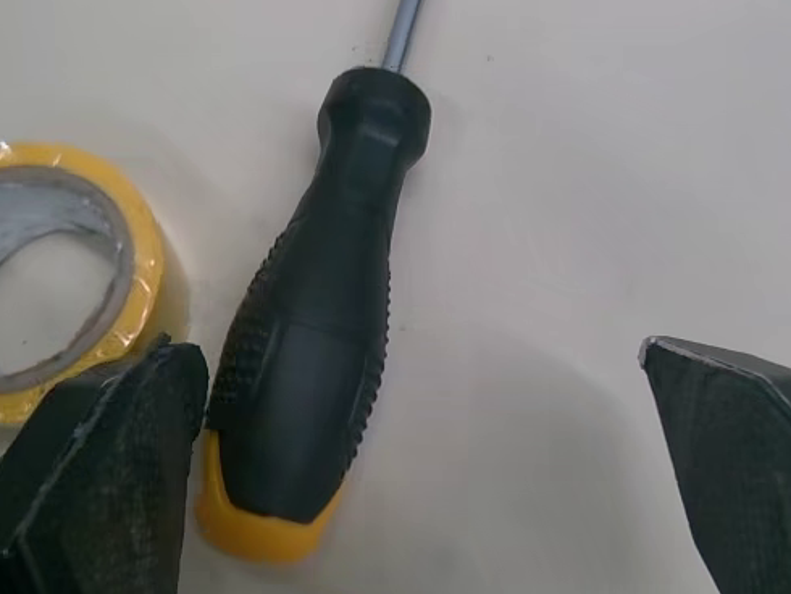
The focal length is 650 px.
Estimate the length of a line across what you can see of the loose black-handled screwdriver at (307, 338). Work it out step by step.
Actual size ≈ 9.2 cm
Edge pixels: (253, 557), (375, 68)
Size in the image = √((375 − 253)² + (557 − 68)²) = 504 px
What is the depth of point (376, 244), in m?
0.115
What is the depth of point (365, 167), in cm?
11.8
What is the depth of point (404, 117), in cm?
12.2
